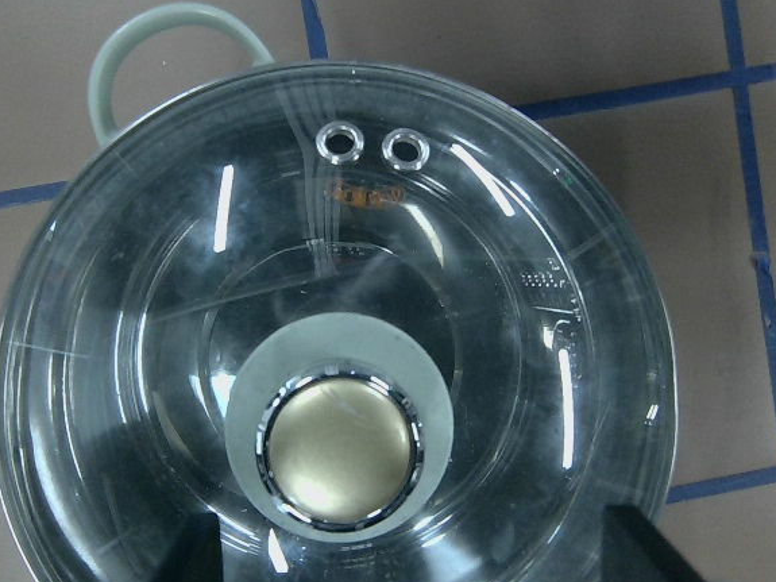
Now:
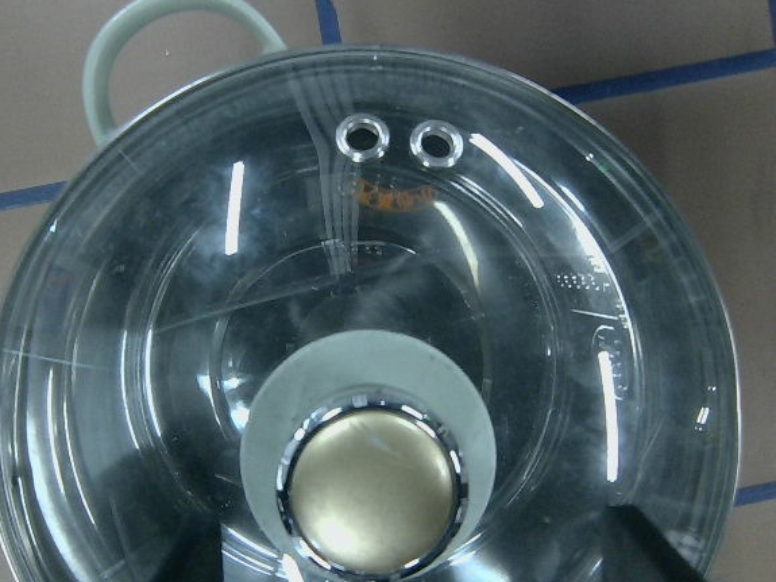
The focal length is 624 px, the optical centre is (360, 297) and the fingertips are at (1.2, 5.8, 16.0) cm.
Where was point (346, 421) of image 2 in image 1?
[318, 387]
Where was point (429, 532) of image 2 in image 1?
[389, 486]
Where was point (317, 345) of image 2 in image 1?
[295, 324]
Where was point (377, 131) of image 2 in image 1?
[353, 137]
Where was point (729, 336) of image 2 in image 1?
[668, 333]
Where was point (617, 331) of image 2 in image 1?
[572, 324]
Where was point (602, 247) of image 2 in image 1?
[558, 248]
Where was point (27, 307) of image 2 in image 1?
[29, 299]
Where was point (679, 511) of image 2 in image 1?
[622, 495]
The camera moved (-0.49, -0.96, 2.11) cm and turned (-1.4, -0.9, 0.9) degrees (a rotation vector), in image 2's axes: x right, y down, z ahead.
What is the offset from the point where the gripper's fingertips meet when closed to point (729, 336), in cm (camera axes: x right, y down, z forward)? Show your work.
In image 1: (668, 333)
Lens distortion: small
With the camera's turn undone = (668, 333) rotated by (1.4, 0.9, -0.9) degrees = (680, 313)
Shift in x = 680 - 729 = -49 px
Pixels from centre = 680 - 360 = 320 px
Depth = (focal length * move right - pixels from centre * move ahead) / shift = (624 * (-0.49) - 320 * 2.11) / (-49) = (-305.76 - 675.2) / (-49) = -980.96 / (-49) = 20.0 cm
Right of the camera = (x - centre x) * depth / focal length = (729 - 360) * 20.0 / 624 = 11.8 cm
Down from the camera = (y - centre y) * depth / focal length = (336 - 297) * 20.0 / 624 = 1.2 cm
From the fingertips = (right, down, depth) - fingertips = (11.8, 1.2, 20.0) - (1.2, 5.8, 16.0) = (10.6, -4.6, 4.0) cm
Between the fingers? no
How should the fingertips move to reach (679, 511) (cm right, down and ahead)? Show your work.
In image 1: (622, 495)
Lens distortion: small
With the camera's turn undone = (622, 495) rotated by (1.4, 0.9, -0.9) degrees = (635, 475)
Shift in x = 635 - 679 = -44 px
Pixels from centre = 635 - 360 = 275 px
Depth = (focal length * move right - pixels from centre * move ahead) / shift = (624 * (-0.49) - 275 * 2.11) / (-44) = (-305.76 - 580.25) / (-44) = -886.01 / (-44) = 20.1 cm
Right of the camera = (x - centre x) * depth / focal length = (679 - 360) * 20.1 / 624 = 10.3 cm
Down from the camera = (y - centre y) * depth / focal length = (511 - 297) * 20.1 / 624 = 6.9 cm
From the fingertips = (right, down, depth) - fingertips = (10.3, 6.9, 20.1) - (1.2, 5.8, 16.0) = (9.1, 1.1, 4.1) cm
Between the fingers? no
